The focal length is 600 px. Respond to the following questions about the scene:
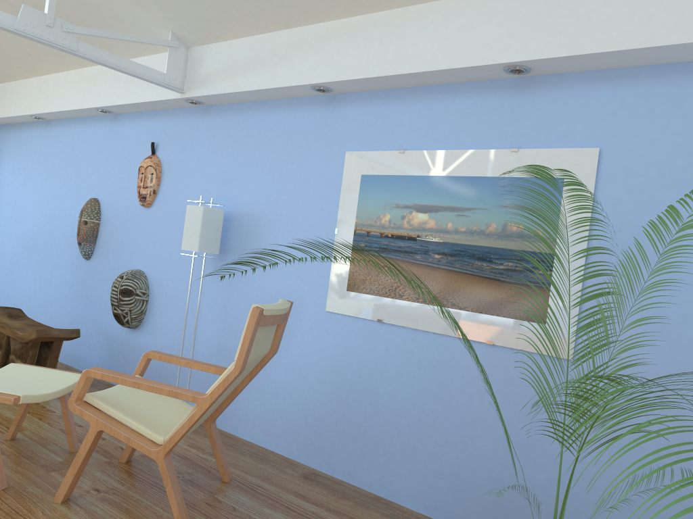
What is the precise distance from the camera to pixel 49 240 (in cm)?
561

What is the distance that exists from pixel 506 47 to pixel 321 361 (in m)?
1.94

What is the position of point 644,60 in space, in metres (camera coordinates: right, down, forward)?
(1.24, -0.83, 2.49)

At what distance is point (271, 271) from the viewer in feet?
12.5

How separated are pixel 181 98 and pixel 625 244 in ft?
10.1

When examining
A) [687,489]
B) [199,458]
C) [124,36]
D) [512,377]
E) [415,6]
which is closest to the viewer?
[687,489]

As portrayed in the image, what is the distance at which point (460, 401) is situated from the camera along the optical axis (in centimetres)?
294

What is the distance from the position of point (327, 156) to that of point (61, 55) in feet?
9.43

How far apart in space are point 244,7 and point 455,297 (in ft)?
6.93

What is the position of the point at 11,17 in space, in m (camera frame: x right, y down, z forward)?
(-1.83, -1.32, 3.28)

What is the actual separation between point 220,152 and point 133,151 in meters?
1.08

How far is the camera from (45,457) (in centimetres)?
313

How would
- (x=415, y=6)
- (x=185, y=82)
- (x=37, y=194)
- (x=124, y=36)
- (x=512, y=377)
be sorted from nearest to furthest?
(x=512, y=377), (x=415, y=6), (x=124, y=36), (x=185, y=82), (x=37, y=194)

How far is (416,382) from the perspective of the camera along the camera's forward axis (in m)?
3.10

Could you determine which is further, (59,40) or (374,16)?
(59,40)

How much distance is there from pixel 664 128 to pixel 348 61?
1.62 meters

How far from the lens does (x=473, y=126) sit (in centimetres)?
301

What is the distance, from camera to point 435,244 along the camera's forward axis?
308 cm

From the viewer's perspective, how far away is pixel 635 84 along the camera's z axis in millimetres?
2558

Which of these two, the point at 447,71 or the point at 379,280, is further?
the point at 379,280

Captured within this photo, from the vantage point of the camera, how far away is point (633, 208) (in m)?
2.53

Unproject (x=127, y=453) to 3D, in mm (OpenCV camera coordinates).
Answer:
(-1162, 1033, 3186)

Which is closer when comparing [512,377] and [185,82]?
[512,377]
